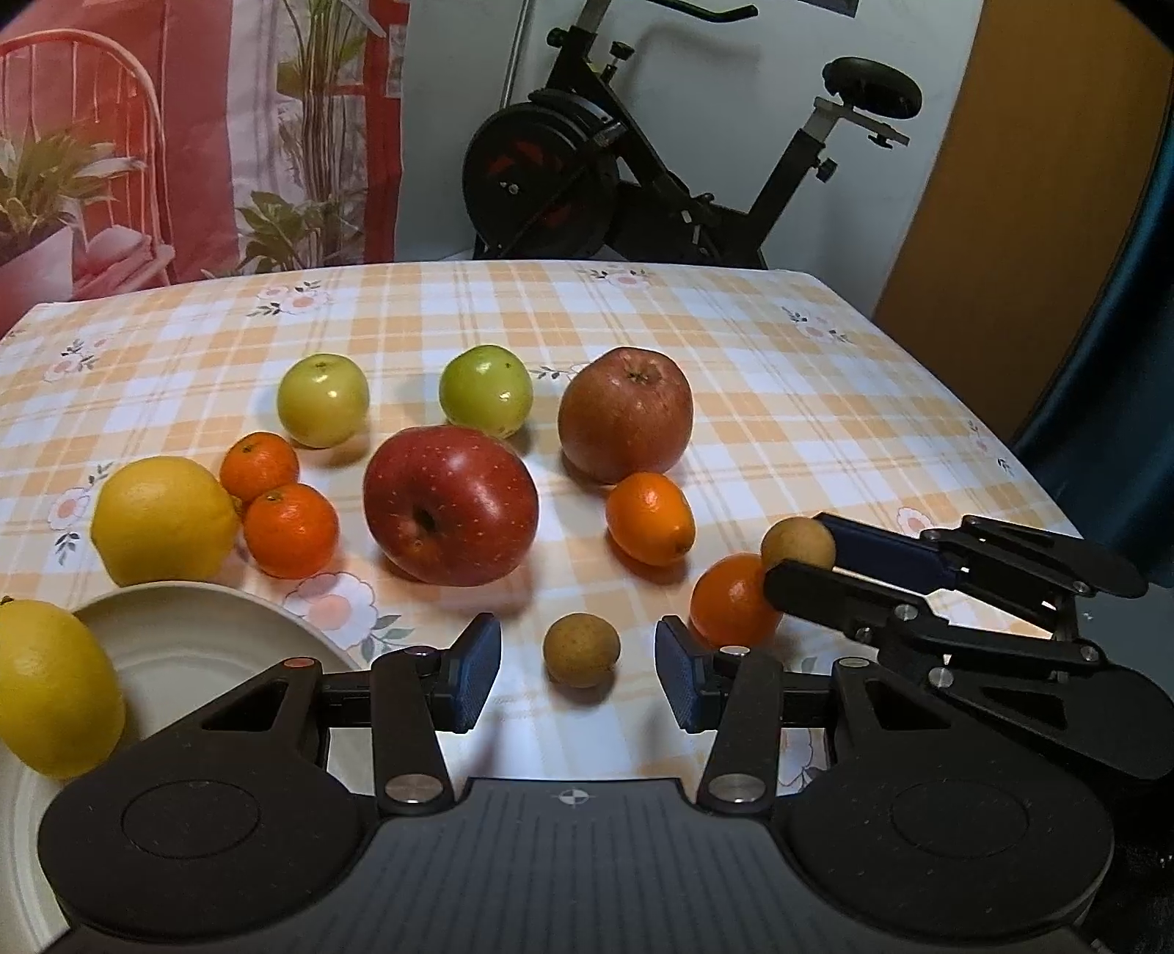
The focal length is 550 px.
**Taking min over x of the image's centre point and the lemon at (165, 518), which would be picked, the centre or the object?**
the object

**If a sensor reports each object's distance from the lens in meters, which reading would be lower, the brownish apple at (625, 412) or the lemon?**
the lemon

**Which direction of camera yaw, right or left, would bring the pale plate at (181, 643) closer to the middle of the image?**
left

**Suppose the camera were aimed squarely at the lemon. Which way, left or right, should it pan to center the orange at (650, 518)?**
right

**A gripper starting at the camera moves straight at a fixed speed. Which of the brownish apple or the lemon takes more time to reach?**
the brownish apple

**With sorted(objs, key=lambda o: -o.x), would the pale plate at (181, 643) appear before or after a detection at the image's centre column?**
after

